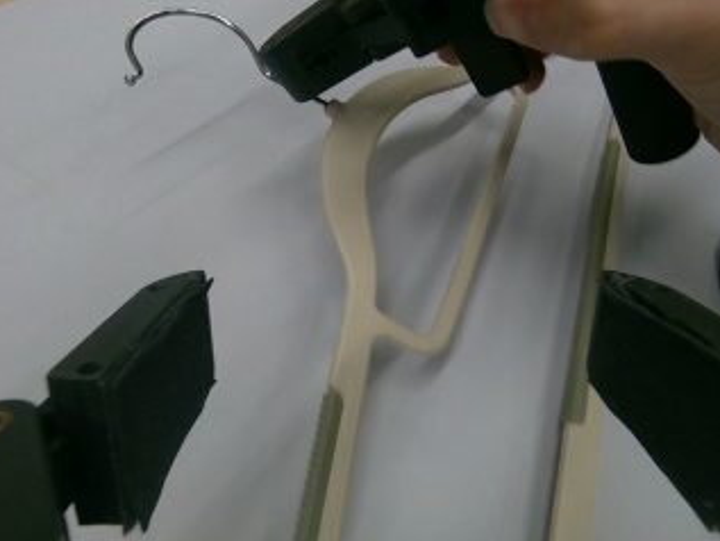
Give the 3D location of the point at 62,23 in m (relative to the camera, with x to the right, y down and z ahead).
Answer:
(-0.165, -0.136, 0.267)

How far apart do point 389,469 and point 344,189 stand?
104 millimetres

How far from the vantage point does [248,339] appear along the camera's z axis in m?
0.169

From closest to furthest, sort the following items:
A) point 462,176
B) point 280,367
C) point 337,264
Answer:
point 280,367, point 337,264, point 462,176

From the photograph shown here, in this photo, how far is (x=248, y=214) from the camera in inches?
7.90

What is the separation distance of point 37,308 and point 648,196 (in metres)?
0.255

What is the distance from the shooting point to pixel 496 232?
0.206 metres

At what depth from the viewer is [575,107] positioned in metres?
0.260

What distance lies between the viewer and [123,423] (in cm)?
6.5

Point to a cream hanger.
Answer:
(357,280)

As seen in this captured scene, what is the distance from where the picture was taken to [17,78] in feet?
0.780

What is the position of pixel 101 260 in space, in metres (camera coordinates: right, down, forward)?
(-0.097, -0.004, 0.182)

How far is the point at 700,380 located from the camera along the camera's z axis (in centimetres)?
7.3

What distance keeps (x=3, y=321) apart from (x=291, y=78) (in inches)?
5.20

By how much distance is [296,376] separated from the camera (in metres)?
0.163

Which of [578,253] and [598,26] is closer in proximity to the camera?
[598,26]

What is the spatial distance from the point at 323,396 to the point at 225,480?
0.038 metres

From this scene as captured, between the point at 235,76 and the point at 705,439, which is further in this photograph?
the point at 235,76
